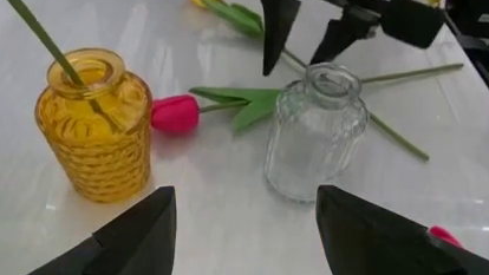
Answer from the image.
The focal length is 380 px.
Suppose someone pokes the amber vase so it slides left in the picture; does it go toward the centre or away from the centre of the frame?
away from the centre
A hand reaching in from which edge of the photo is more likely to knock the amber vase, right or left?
left
